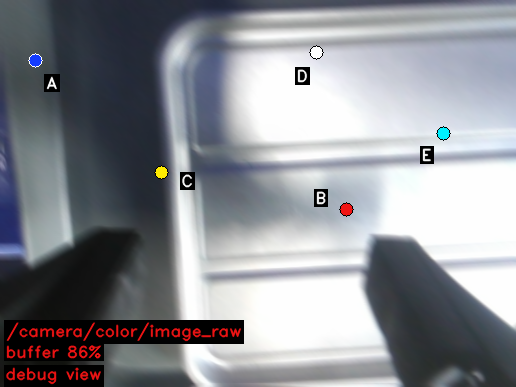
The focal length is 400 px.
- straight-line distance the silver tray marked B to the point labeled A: 12.8 centimetres
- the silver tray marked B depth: 15.7 centimetres
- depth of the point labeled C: 15.8 centimetres
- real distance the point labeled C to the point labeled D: 7.5 centimetres
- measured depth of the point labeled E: 15.2 centimetres
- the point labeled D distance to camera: 14.4 centimetres
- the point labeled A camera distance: 14.2 centimetres
